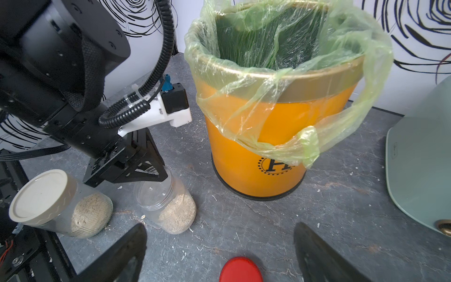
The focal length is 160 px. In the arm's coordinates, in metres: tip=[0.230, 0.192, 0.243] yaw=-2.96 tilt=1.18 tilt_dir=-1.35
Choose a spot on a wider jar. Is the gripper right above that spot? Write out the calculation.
Wider jar: at (55, 204)
Where the gripper would land: (234, 265)
Error right in the picture ≈ -0.262 m
Error up in the picture ≈ 0.061 m
Picture right, in the arm's axes = (cos(yaw), sin(yaw)) = (cos(-2.96), sin(-2.96)) = (-0.984, -0.181)
Picture up, in the arm's axes = (-sin(yaw), cos(yaw)) = (0.181, -0.984)
Move = error right · picture right + error up · picture up = -0.262 · (-0.984, -0.181) + 0.061 · (0.181, -0.984) = (0.269, -0.013) m
New position = tip + move = (0.230, 0.192) + (0.269, -0.013) = (0.499, 0.179) m
Distance to move = √(0.269² + (-0.013)²) = 0.269 m
Lined up (within 0.02 m)? 0.269 ≥ 0.02, so no
